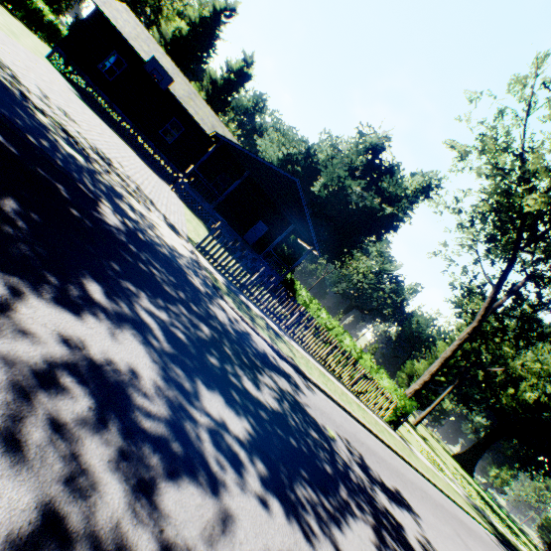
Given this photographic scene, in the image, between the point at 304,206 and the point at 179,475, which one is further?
the point at 304,206

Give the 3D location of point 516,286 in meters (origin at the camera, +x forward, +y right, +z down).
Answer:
(20.76, 16.28, 0.73)

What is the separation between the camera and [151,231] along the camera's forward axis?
796cm

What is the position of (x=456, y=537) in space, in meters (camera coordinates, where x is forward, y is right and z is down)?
(9.23, 5.42, 7.84)

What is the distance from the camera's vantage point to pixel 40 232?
12.6 feet

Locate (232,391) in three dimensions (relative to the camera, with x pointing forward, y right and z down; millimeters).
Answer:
(4676, -618, 1704)

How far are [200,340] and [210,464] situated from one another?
2.35m

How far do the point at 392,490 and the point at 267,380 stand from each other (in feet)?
14.7

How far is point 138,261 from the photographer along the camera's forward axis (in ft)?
18.7

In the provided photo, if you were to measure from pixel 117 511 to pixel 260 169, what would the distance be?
69.9 feet

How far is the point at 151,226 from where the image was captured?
27.3 feet

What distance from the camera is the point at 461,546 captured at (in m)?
8.85

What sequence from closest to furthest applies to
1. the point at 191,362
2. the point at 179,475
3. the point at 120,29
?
the point at 179,475 < the point at 191,362 < the point at 120,29

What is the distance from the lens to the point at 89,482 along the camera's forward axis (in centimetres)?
202

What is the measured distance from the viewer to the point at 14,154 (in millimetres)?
4992

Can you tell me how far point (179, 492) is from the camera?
98.4 inches

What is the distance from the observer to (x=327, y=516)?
405 cm

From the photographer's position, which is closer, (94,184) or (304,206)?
(94,184)

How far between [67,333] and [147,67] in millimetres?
23345

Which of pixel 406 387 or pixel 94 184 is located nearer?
pixel 94 184

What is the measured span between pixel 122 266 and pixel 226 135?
2581 cm

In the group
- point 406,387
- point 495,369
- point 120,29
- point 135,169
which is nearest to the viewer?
point 135,169

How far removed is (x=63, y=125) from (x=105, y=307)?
848 centimetres
